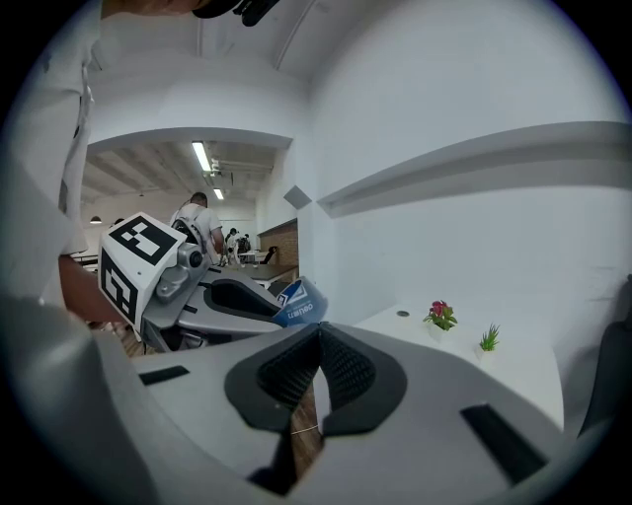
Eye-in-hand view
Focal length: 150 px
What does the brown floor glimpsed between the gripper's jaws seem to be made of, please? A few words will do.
Wood or wood-look planks
Okay, pixel <362, 288> versus pixel <221, 273>: which one's closer to the camera?
pixel <221, 273>
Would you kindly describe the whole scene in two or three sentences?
A wide-angle view looks past a grey gripper with black ridged jaws into a white-walled room, with a second device bearing black-and-white square markers on the left. Two small potted plants, one with reddish flowers, sit on a white table to the right. Through a wide arched opening, people can be seen in a brightly lit room beyond.
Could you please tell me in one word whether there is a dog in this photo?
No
